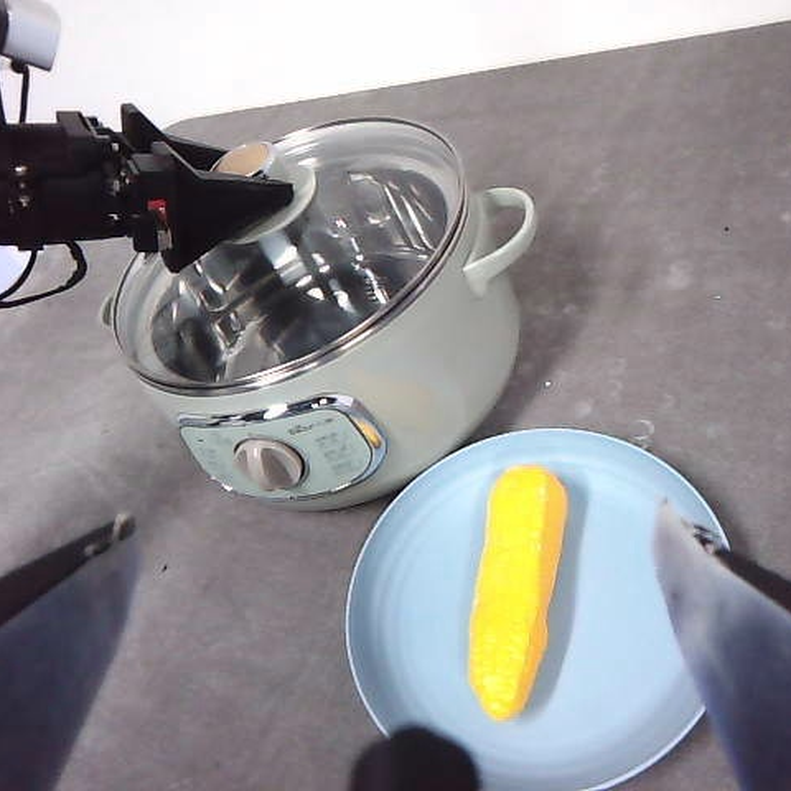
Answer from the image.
If a printed copy of the photo were rotated by 180 degrees once, where would the light-blue plate near x=612, y=704 be, left or right? Return JSON.
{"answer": "left"}
Should a planner that only sees the left half of the picture be able to grasp the glossy yellow corn cob? Return JSON.
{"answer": "no"}
To move the glossy yellow corn cob toward the middle of the image, do I slide it left or right? Return JSON.
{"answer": "left"}
